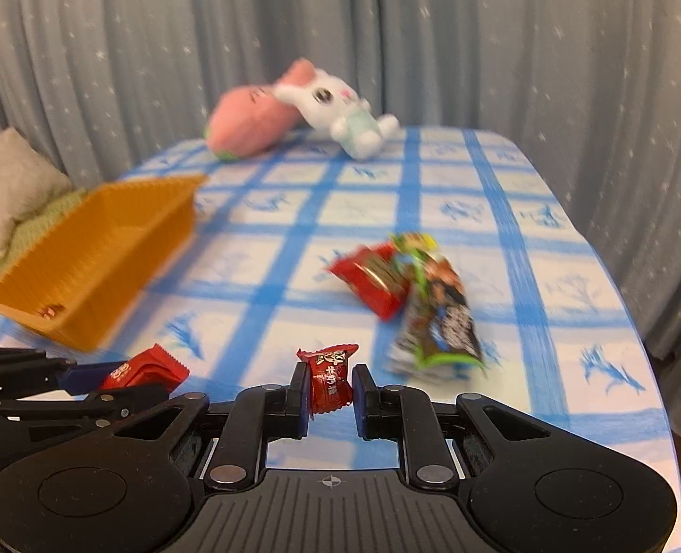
### Please give distance of pixel [466, 54] from the blue-checked tablecloth located at [544, 291]. Measure in millimetres.
624

### I need to know: is pixel [260, 404] over 50 millimeters from the camera? Write 1 for yes and 0 for no.
1

### In this picture, how far from the camera is pixel [411, 334] in millimetres?
241

### farther from camera: the small red candy located at [328, 379] or pixel [360, 304]?
pixel [360, 304]

### Depth-wise, pixel [63, 235] or the blue-checked tablecloth located at [544, 291]: which comes first?
blue-checked tablecloth located at [544, 291]

### Between pixel [222, 543] and pixel [466, 54], which is further from where the shot was taken?
pixel [466, 54]

### How far apart, point to point, are the small red candy located at [328, 379] and pixel [360, 304] in millimetres?
172

### Taking depth into account, what's the distance between pixel [411, 334] and pixel [121, 461] in millimetres?
211

